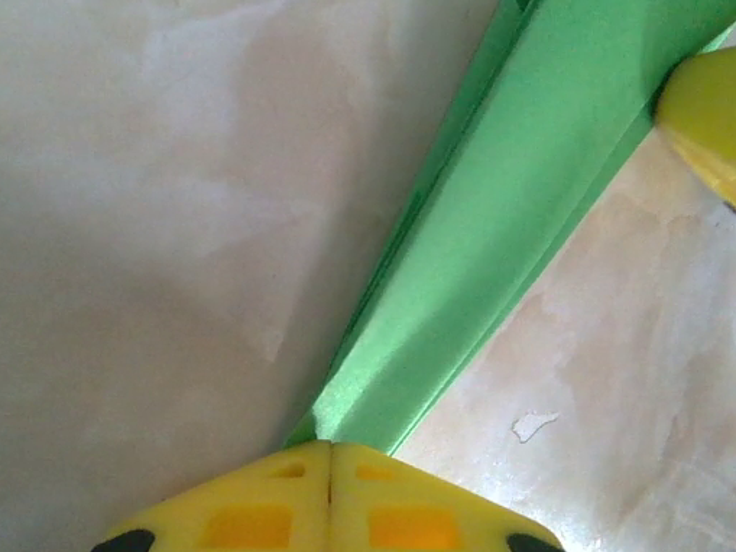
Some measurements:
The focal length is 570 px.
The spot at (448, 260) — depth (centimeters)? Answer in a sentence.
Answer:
The picture puts the spot at (448, 260) at a depth of 9.8 centimeters.
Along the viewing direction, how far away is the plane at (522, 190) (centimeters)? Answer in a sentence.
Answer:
The plane at (522, 190) sits 10.6 centimeters from the camera.
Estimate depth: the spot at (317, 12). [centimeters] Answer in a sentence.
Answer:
Looking through the camera, the spot at (317, 12) is about 7.7 centimeters away.
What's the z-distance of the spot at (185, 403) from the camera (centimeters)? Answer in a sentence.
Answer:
Measured from the camera, the spot at (185, 403) is 7.7 centimeters away.
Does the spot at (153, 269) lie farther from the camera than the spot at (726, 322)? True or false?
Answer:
false
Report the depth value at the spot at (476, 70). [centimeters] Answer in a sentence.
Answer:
Seen from the camera, the spot at (476, 70) lies at a depth of 9.7 centimeters.
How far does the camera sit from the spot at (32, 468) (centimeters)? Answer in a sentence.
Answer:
From the viewpoint of this photo, the spot at (32, 468) is 6.6 centimeters away.
